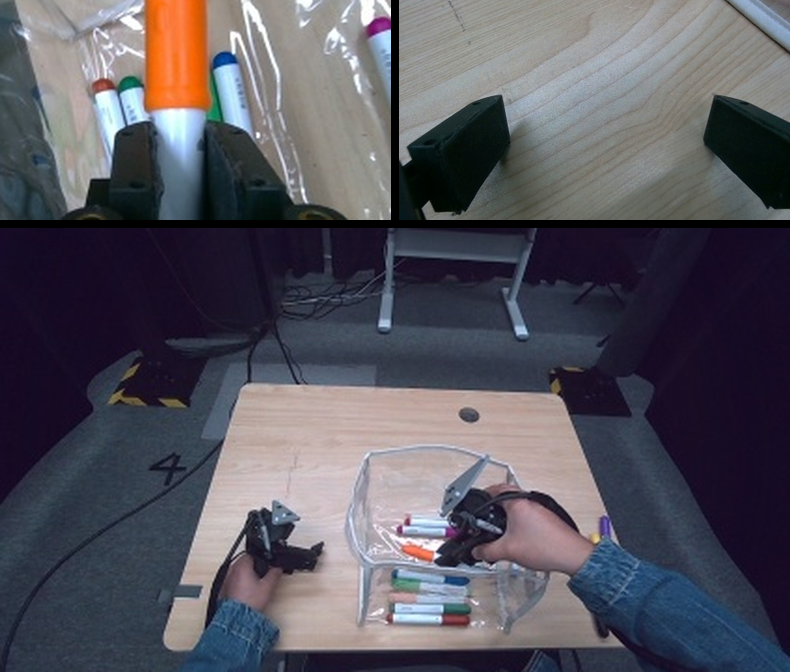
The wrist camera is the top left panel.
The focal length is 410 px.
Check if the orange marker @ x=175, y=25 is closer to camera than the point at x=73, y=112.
Yep
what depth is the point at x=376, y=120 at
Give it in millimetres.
Around 240 millimetres
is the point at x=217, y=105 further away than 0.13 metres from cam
Yep
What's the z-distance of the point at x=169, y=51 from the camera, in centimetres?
Around 10.8 centimetres
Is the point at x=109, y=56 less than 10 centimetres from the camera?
Nope
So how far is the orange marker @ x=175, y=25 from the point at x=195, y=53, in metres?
Around 0.009 metres
